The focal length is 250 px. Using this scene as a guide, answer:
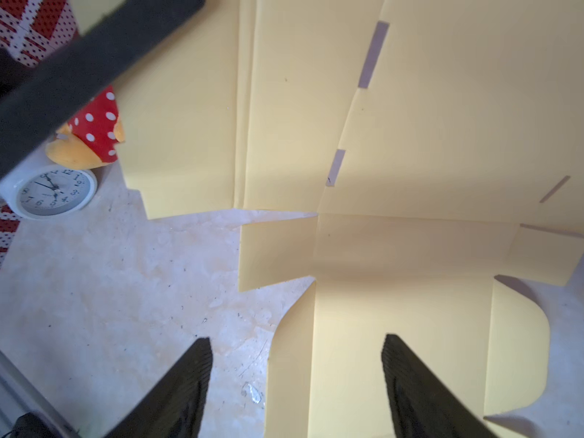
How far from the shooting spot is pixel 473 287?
0.598ft

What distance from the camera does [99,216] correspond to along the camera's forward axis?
0.32 m

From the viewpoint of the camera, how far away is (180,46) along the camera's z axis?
0.07 m

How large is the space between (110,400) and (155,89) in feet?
1.16

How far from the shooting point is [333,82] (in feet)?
0.30

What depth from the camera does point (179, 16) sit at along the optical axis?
0.06 metres

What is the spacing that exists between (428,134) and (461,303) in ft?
0.44

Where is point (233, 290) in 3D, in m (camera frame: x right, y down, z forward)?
(-0.060, 0.070, 0.258)

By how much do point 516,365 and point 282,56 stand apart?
25.3cm

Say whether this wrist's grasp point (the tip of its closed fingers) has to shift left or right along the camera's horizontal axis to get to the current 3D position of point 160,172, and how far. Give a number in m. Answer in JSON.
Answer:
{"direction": "left", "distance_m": 0.050}

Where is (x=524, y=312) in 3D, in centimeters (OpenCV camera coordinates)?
(17.6, 6.6, 18.6)

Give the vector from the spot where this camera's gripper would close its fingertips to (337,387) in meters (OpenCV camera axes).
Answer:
(0.031, 0.058, 0.074)

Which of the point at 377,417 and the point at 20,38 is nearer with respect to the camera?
the point at 377,417

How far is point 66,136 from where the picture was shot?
0.872ft

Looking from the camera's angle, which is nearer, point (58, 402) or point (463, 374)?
point (463, 374)

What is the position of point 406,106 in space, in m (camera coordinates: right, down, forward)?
(0.047, -0.044, 0.101)

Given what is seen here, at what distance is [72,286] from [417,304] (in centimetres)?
40.0

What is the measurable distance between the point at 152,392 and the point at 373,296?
135mm

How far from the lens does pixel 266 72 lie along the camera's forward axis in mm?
83

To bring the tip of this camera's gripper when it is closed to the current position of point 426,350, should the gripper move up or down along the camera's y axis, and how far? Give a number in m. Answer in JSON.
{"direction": "down", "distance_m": 0.041}

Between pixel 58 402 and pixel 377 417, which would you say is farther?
pixel 58 402

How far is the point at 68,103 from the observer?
0.205 feet

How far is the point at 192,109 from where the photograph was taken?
0.275 feet

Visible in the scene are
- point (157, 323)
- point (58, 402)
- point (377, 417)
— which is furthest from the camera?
point (58, 402)

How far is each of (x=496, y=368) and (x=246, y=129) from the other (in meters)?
0.24

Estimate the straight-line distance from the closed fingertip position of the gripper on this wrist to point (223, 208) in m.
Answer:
0.07

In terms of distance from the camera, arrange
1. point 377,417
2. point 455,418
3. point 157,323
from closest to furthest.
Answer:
1. point 455,418
2. point 377,417
3. point 157,323
